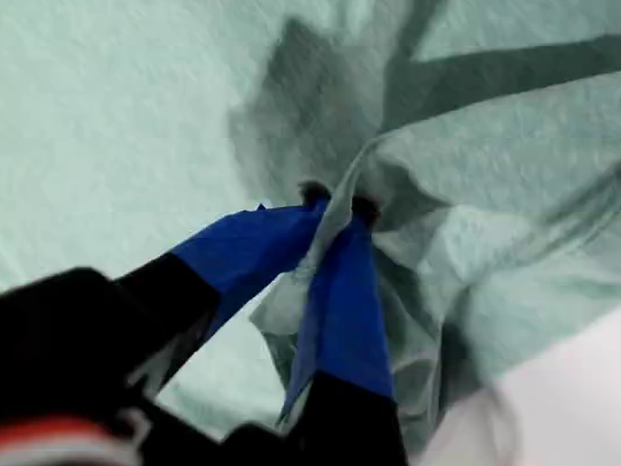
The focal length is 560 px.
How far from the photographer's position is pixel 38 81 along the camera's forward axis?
225 mm

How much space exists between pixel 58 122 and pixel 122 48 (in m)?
0.047

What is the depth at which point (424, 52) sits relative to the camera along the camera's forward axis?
0.167 meters

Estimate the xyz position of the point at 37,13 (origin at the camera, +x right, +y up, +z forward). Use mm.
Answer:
(-99, 80, 212)

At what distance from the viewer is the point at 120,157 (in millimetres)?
225

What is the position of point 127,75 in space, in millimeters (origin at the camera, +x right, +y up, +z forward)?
(-66, 57, 209)

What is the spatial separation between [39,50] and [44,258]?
96mm

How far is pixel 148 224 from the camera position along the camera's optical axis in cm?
23.4

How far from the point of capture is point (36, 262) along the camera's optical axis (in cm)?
26.8

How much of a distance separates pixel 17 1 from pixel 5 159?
68 millimetres

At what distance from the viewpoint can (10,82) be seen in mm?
230

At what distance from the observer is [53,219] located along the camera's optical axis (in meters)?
0.253

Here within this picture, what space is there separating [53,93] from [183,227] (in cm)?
7.1

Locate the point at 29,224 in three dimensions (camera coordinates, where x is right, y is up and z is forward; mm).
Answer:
(-127, 4, 260)

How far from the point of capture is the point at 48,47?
8.52 inches

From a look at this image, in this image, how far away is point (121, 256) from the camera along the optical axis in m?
0.247

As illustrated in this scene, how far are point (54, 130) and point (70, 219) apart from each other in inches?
1.54
